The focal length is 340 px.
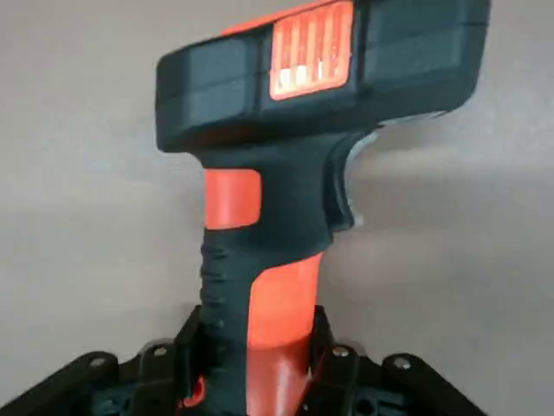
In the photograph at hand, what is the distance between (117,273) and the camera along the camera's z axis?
0.18 metres

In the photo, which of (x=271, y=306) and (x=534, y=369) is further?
(x=534, y=369)

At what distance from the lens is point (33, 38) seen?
0.17 meters

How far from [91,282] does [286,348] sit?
0.12 m

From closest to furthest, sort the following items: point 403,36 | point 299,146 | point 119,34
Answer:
point 403,36, point 299,146, point 119,34

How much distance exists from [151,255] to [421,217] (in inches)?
5.52

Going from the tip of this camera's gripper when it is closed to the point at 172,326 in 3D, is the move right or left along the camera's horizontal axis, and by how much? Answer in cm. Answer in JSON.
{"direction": "left", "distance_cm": 4.8}

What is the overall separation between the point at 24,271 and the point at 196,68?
0.16 meters

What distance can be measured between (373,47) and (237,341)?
100 mm

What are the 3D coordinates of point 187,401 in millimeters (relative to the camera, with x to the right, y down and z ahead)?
(-32, 66, 117)

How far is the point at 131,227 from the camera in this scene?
0.569 ft

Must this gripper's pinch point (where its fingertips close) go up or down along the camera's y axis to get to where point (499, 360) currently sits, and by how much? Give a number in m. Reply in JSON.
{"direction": "down", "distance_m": 0.027}

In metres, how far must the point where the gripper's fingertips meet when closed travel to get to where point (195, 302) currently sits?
0.04

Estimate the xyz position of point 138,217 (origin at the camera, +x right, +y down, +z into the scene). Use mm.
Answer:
(-72, 2, 173)

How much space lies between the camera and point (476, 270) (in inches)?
6.71

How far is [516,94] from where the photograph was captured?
0.532 feet

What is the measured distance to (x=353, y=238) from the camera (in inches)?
6.70

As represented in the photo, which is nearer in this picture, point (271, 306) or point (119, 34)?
point (271, 306)

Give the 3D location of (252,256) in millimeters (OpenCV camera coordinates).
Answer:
(-9, 14, 112)

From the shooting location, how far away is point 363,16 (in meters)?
0.08

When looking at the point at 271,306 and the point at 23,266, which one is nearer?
the point at 271,306

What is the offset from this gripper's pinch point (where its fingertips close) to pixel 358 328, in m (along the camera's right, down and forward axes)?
(0.050, 0.009, 0.019)

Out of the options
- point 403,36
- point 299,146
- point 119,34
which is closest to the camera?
point 403,36

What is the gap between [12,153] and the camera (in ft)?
0.56

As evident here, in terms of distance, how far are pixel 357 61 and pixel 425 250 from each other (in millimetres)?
119

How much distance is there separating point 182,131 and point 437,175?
0.13m

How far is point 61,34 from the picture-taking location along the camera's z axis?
0.17m
